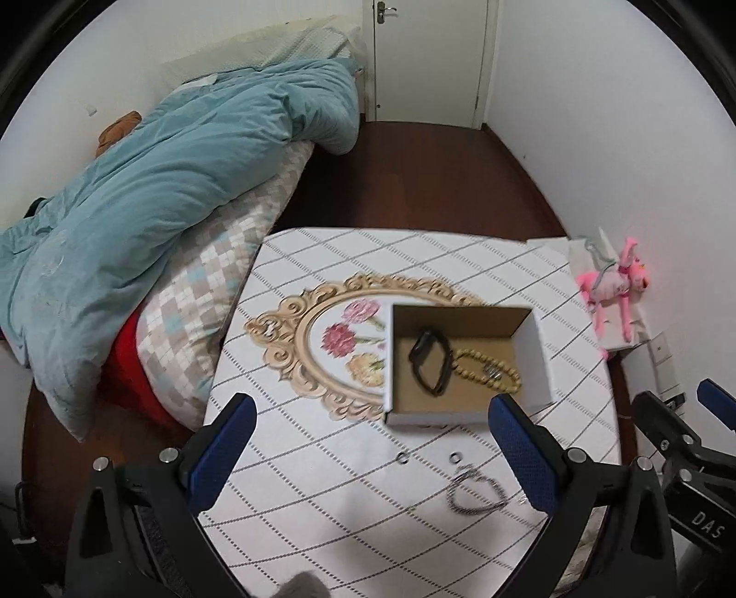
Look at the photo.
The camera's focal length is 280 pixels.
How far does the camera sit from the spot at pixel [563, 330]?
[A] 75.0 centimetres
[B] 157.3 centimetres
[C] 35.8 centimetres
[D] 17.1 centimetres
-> C
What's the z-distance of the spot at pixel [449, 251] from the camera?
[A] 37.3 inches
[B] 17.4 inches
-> B
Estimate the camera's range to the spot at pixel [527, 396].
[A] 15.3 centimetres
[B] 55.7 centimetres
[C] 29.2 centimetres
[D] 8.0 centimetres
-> C
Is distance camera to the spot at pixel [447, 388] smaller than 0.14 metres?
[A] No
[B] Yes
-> A
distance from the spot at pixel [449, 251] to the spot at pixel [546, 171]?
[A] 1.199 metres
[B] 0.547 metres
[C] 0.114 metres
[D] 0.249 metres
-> A
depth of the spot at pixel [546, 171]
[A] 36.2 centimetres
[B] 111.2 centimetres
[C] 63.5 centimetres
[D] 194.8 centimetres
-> B
